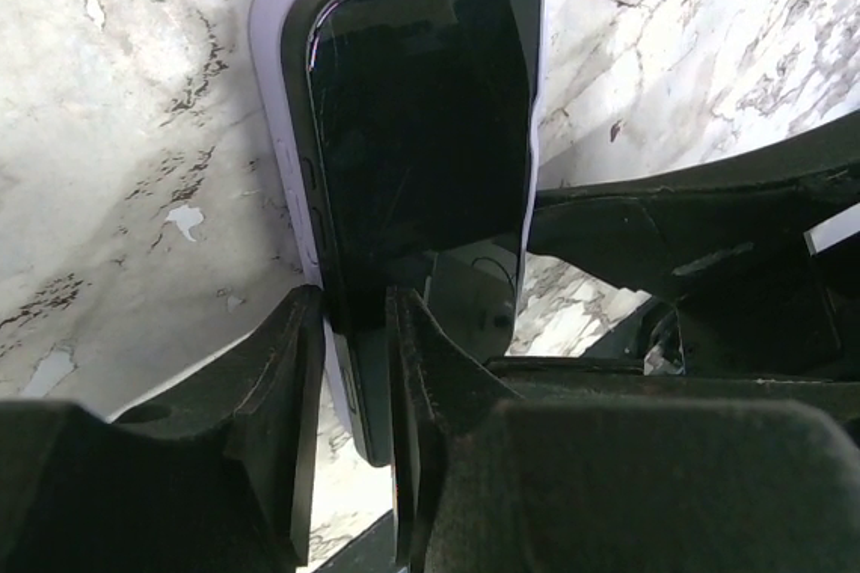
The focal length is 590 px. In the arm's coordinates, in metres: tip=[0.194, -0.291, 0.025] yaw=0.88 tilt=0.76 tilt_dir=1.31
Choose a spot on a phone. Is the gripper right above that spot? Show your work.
Phone: pixel (399, 36)
Spot straight below the gripper: (355, 300)
Offset right in the image ~ 0.008 m
Offset up in the image ~ 0.065 m
Image right, in the arm's axes = (cos(yaw), sin(yaw)) = (cos(0.88), sin(0.88)) = (0.637, 0.771)
Image up, in the arm's axes = (-sin(yaw), cos(yaw)) = (-0.771, 0.637)
Move = offset right * image right + offset up * image up = 0.008 * (0.637, 0.771) + 0.065 * (-0.771, 0.637) = (-0.045, 0.048) m
Target = tip + move = (0.194, -0.291) + (-0.045, 0.048) = (0.149, -0.243) m
Distance to move = sqrt((-0.045)**2 + 0.048**2) = 0.066 m
Lined up (within 0.02 m)? 0.066 >= 0.02, so no
